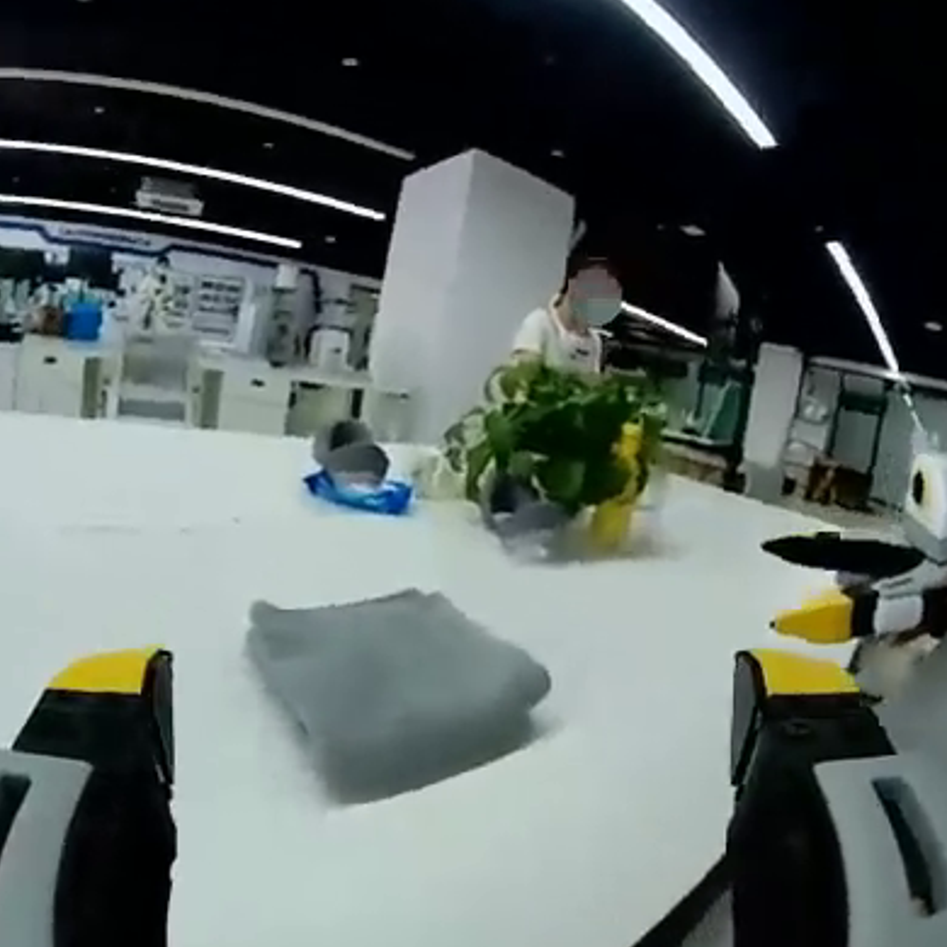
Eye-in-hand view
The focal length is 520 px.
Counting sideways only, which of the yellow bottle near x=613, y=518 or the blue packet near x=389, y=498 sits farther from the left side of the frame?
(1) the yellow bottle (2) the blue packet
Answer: 1
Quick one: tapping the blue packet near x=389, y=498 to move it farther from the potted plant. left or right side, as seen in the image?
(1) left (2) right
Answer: 2
